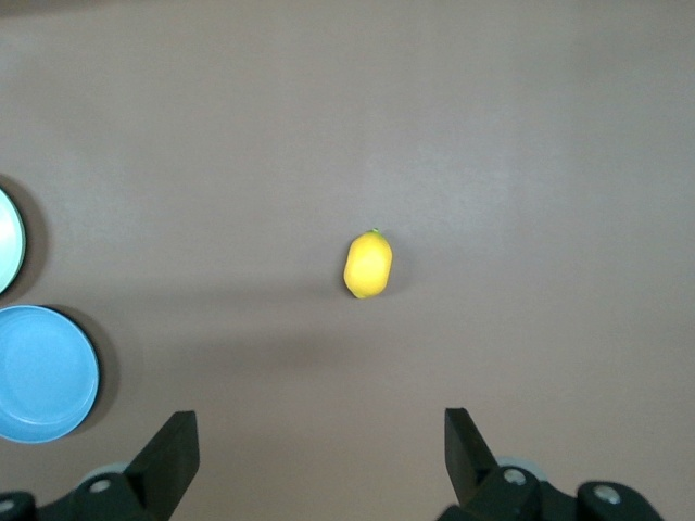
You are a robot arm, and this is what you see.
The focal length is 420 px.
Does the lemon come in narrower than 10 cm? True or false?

True.

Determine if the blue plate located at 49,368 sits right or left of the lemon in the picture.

Left.

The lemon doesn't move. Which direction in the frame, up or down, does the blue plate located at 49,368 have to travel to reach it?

Up.

